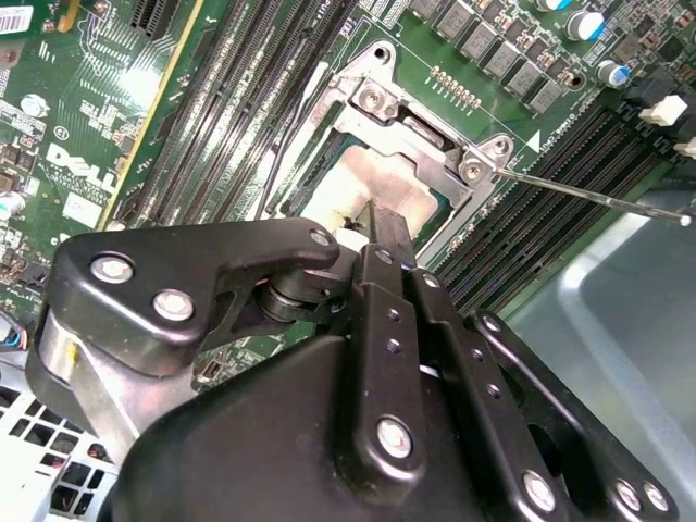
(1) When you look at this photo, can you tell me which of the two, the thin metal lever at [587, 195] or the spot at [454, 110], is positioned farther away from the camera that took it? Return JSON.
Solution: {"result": "spot at [454, 110]"}
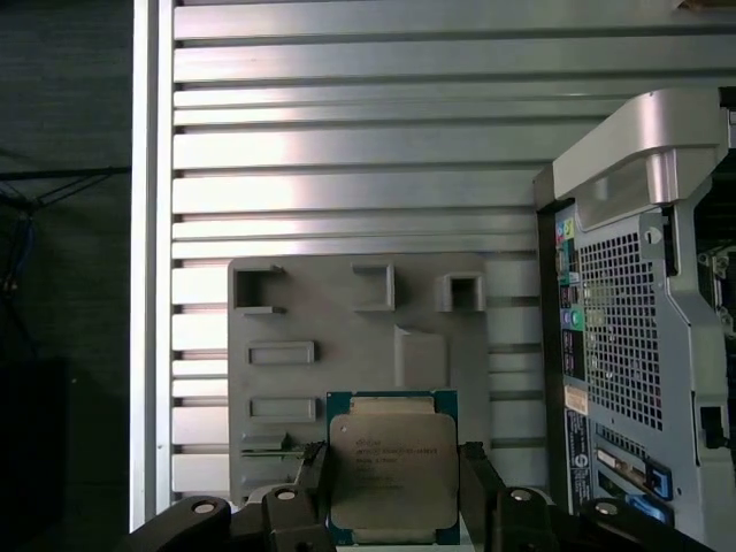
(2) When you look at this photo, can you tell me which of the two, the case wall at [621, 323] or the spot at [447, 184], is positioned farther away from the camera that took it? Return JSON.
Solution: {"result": "spot at [447, 184]"}
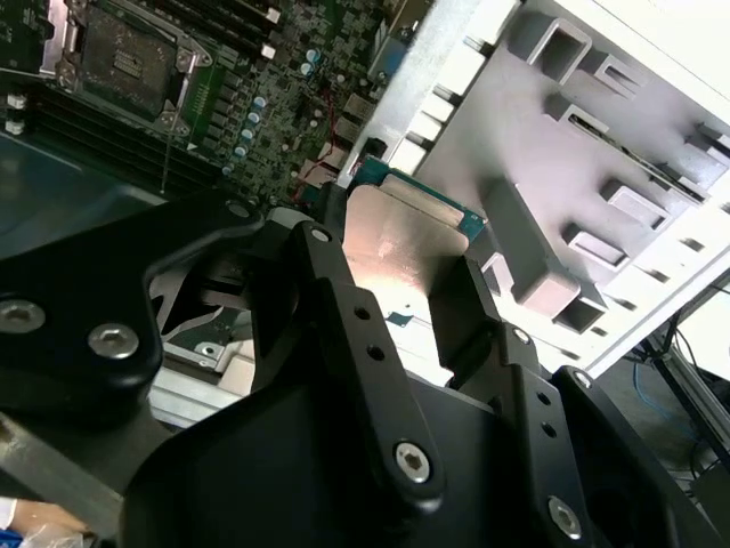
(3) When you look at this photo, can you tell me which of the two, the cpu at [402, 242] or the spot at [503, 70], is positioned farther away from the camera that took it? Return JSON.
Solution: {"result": "spot at [503, 70]"}
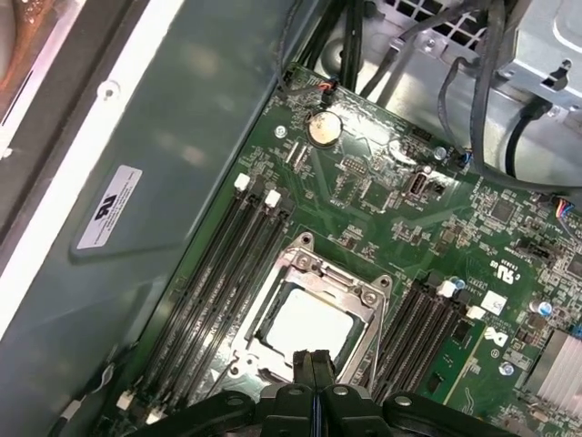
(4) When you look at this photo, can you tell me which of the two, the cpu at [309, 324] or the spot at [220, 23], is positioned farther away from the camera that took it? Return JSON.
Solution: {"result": "cpu at [309, 324]"}
